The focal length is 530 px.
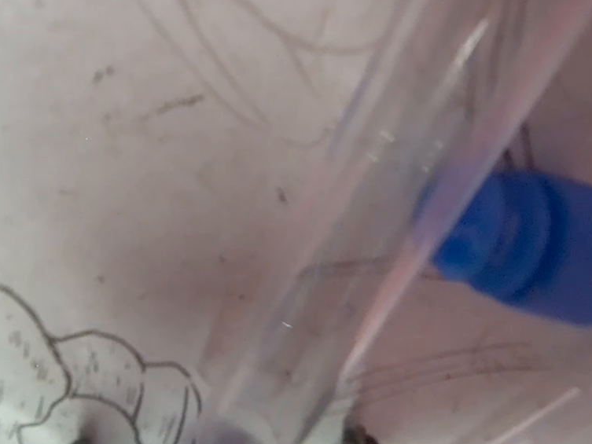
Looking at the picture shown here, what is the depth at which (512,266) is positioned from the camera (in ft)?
0.204

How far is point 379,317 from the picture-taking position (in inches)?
3.27

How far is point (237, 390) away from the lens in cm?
9.0

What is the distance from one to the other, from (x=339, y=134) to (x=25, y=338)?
0.054 meters

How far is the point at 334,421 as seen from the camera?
3.89 inches

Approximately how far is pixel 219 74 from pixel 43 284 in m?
0.038

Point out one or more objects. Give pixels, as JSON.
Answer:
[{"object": "clear test tube", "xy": [370, 166]}]

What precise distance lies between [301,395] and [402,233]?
3.5 centimetres

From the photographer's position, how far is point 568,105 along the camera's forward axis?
6.5cm

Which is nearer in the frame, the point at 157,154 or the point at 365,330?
the point at 157,154

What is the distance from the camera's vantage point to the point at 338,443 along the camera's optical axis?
103 millimetres

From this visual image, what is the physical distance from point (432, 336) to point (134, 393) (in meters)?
0.048

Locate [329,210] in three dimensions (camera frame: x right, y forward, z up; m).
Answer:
(0.004, 0.069, 0.002)

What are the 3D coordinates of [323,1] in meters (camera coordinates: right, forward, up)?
(0.003, 0.053, 0.021)

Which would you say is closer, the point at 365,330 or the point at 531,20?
the point at 531,20

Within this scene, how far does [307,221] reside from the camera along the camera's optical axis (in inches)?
2.75

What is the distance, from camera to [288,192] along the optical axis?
67mm
